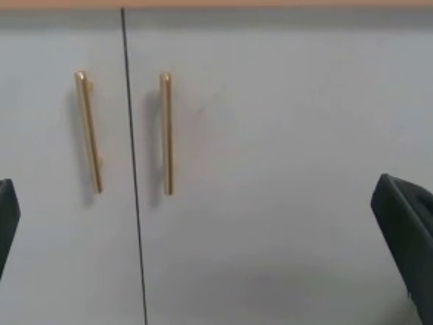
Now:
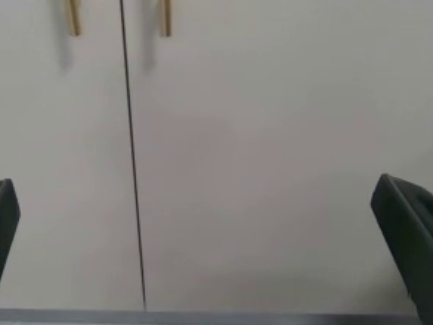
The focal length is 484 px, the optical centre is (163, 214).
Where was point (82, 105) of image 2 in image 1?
[100, 228]
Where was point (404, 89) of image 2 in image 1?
[359, 220]
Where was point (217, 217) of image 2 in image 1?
[211, 304]
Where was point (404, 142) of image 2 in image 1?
[362, 254]
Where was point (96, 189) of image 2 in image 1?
[110, 284]
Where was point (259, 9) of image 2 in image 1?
[241, 170]
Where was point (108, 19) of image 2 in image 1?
[123, 175]
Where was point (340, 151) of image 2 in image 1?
[310, 260]
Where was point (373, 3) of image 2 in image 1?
[330, 167]
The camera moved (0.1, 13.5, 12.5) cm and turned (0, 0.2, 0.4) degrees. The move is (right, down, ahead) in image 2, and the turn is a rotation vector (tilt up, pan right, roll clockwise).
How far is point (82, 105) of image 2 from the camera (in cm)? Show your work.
In image 1: (100, 228)
Lens distortion: small
Without the rotation = (100, 228) rotated by (0, -0.2, -0.4) degrees = (98, 228)
Parallax in y = 228 - 105 = 123 px
Pixels from centre = 228 - 214 = 14 px
Depth = (focal length × move down - pixels from centre × move ahead) / parallax = (484 × 13.5 - 14 × 12.5) / 123 = (6534 - 175) / 123 = 6359 / 123 = 51.7 cm
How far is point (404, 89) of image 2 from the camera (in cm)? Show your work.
In image 1: (359, 220)
Lens distortion: small
Without the rotation = (359, 220) rotated by (0, -0.2, -0.4) degrees = (357, 219)
Parallax in y = 219 - 89 = 130 px
Pixels from centre = 219 - 214 = 5 px
Depth = (focal length × move down - pixels from centre × move ahead) / parallax = (484 × 13.5 - 5 × 12.5) / 130 = (6534 - 62.5) / 130 = 6471.5 / 130 = 49.8 cm
